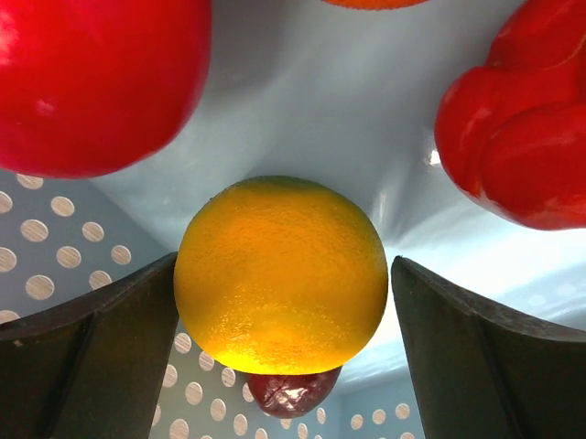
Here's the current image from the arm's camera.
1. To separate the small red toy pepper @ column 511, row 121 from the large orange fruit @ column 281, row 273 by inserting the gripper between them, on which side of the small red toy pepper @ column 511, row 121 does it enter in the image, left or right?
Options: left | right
left
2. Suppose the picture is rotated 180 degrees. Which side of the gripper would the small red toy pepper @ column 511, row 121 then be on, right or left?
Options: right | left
left
